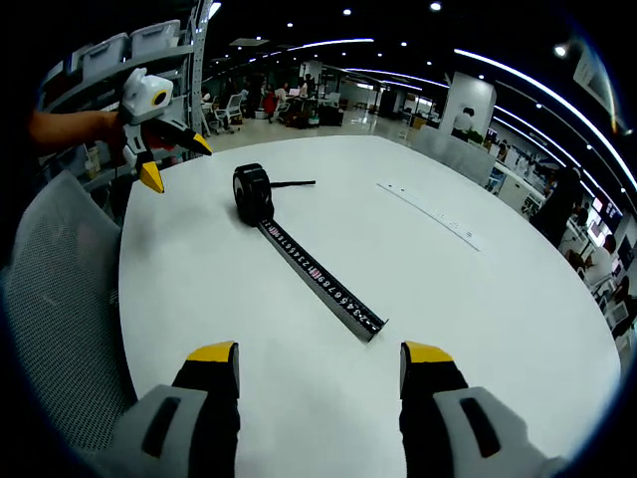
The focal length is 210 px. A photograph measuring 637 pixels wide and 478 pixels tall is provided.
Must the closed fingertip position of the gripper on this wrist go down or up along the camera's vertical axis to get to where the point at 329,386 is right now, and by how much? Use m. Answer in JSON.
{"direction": "down", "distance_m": 0.070}

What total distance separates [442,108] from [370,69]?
2.317 metres

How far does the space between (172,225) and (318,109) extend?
4588 millimetres

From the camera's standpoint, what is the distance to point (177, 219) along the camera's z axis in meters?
0.316

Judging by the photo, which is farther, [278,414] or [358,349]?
[358,349]

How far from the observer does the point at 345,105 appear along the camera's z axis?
16.064ft

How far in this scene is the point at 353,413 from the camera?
5.74 inches

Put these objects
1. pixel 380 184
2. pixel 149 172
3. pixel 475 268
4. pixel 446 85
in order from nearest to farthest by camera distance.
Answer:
pixel 149 172 → pixel 475 268 → pixel 380 184 → pixel 446 85

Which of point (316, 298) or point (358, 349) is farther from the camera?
point (316, 298)

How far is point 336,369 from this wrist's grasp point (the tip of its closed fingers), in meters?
0.080

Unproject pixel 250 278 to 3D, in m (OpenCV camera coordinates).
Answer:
(-0.091, 0.041, 0.249)

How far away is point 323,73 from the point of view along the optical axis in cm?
440.9

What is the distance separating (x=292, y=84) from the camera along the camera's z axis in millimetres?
4504

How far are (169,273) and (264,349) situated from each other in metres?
0.171

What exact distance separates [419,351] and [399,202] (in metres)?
0.416

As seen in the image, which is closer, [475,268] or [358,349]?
[358,349]

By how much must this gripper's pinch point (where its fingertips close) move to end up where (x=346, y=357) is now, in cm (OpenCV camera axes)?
(1.9, 5.1, 6.5)

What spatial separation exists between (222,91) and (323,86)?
2.721 m

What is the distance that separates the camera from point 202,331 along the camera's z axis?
7.28 inches

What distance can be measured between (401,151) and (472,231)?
23.74 inches

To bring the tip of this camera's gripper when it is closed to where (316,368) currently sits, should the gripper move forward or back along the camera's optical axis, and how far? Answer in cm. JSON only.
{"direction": "forward", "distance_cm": 5.2}

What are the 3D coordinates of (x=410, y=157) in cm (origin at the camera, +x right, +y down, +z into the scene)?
(38.0, -38.5, 81.4)

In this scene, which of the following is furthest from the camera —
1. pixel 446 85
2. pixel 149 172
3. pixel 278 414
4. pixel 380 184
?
pixel 446 85

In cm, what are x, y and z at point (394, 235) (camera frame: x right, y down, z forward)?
(12.3, -1.8, 35.3)

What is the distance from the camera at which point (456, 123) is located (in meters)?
3.321

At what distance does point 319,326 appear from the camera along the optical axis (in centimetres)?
21.5

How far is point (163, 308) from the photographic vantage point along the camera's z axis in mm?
192
